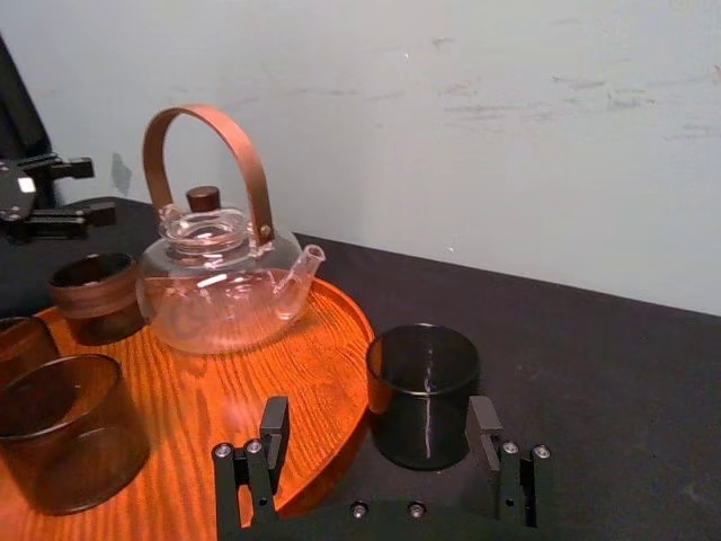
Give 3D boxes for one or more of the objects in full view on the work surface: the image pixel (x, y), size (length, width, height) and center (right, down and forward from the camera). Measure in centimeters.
- black glass cup: [423, 378]; [6.3, 6.2, 5.7]; [3.6, 7.4, 26.2] cm

